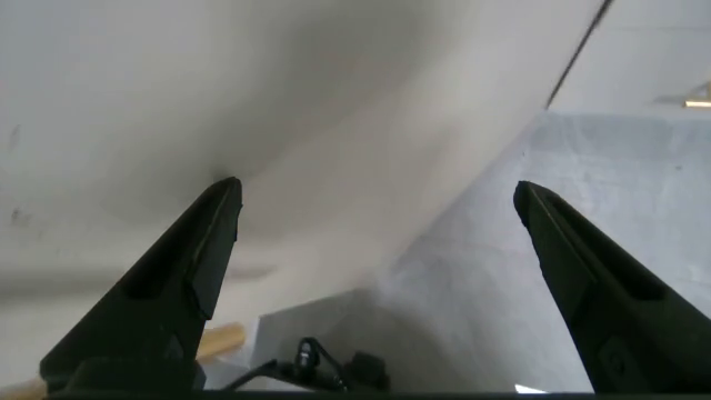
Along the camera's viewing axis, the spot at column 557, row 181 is 66 cm out.
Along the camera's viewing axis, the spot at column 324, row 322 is 73 cm out.
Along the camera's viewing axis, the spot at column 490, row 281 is 66 cm out.
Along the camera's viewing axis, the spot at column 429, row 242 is 71 cm out.
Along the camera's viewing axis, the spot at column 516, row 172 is 68 cm out.
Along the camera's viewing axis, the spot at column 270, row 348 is 76 cm out.
